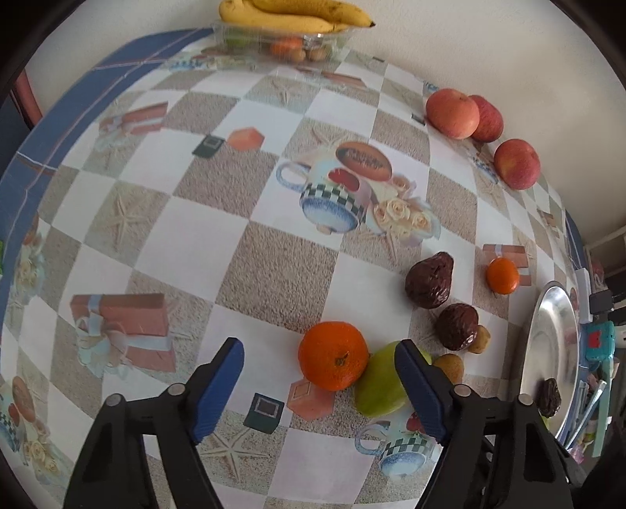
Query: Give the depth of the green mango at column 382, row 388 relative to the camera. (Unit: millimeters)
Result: It's 116 millimeters away.
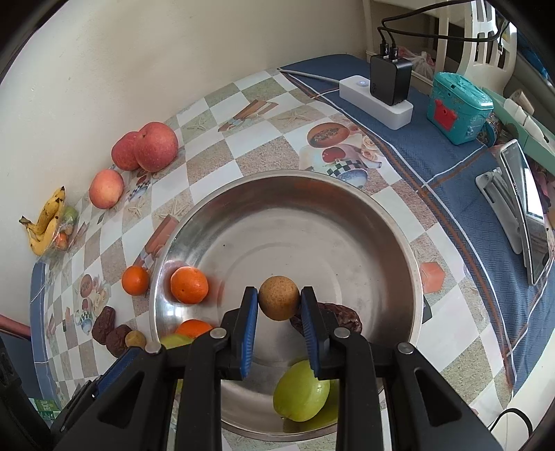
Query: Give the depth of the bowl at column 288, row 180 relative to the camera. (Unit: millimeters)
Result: It's 189 millimeters away.
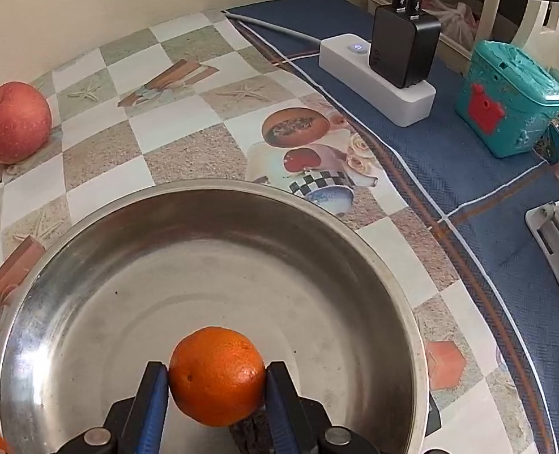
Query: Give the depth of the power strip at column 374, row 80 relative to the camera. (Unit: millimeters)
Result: It's 275 millimeters away.
